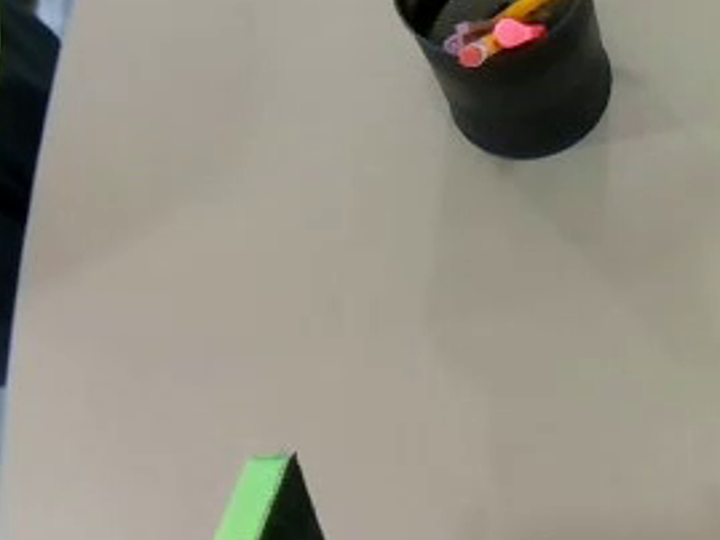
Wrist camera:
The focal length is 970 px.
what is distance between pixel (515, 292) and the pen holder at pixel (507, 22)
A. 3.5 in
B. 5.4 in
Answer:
B
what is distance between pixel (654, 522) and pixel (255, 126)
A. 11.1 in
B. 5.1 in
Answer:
A
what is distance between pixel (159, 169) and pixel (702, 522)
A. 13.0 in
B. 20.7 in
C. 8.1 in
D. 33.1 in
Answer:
A
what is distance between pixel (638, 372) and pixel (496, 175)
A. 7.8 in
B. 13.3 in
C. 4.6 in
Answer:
C
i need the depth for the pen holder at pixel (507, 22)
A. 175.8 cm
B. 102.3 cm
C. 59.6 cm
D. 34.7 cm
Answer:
D
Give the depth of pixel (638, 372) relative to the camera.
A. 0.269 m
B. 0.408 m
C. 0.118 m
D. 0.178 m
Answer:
B
